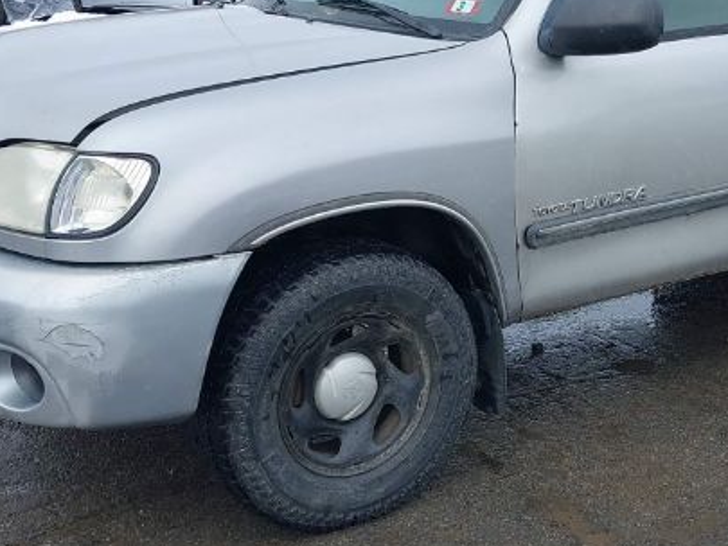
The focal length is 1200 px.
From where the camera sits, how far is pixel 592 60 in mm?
3573

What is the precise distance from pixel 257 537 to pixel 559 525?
0.88 metres

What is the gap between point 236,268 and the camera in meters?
3.06

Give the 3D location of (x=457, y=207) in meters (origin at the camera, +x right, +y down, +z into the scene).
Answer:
(0.26, -0.19, 3.38)

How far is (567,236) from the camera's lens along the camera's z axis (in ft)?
11.9

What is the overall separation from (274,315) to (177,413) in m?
0.35

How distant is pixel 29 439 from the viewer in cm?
417

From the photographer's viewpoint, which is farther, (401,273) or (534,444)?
(534,444)

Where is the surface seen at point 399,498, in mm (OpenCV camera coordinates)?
(108, 665, 3572)

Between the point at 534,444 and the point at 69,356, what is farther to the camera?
the point at 534,444

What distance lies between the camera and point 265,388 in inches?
128

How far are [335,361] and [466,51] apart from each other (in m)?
0.96

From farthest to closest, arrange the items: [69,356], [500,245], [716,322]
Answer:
[716,322] > [500,245] > [69,356]

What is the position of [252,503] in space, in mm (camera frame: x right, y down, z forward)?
(-298, 628, 3339)

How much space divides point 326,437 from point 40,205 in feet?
3.36

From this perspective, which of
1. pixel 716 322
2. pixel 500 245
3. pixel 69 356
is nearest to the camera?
pixel 69 356

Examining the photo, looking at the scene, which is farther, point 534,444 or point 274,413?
point 534,444

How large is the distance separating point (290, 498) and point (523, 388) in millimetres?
1455

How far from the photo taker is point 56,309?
116 inches

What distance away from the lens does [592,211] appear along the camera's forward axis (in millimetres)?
3649

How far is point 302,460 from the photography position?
3419 millimetres

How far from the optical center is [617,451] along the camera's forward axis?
4007mm

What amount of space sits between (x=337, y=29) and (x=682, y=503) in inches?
71.6
